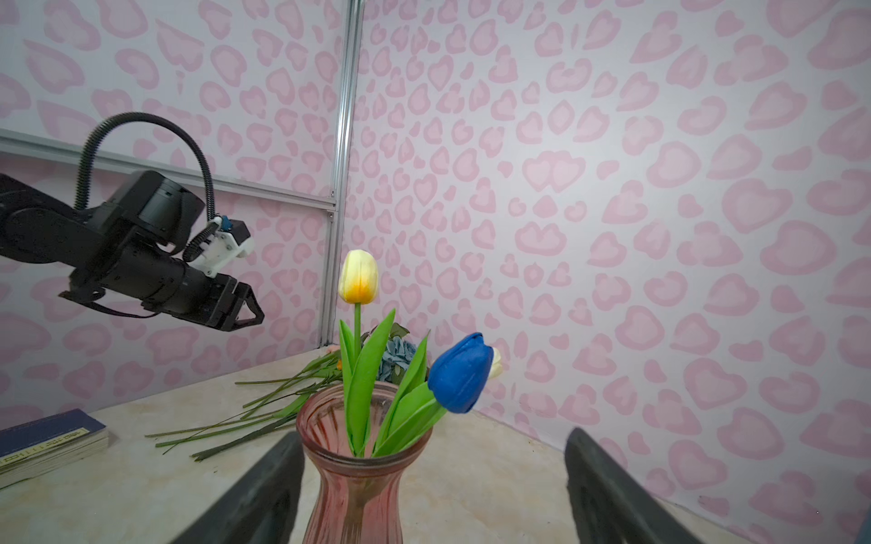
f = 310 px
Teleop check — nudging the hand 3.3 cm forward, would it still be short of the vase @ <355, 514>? Yes.
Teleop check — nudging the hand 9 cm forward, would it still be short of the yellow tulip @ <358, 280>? Yes.
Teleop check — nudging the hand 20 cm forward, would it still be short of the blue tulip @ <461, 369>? No.
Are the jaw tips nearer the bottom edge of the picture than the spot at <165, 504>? No.
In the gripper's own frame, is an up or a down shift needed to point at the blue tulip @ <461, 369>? down
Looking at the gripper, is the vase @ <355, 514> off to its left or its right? left
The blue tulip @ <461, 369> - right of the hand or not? Yes.
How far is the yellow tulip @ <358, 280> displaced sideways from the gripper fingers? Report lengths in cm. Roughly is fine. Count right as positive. -6
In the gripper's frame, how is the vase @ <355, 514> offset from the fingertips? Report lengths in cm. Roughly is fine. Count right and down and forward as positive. (-5, 14, 5)
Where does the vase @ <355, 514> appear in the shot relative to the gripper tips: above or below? Below.
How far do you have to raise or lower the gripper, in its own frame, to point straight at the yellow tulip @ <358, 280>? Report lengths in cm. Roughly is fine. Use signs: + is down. 3
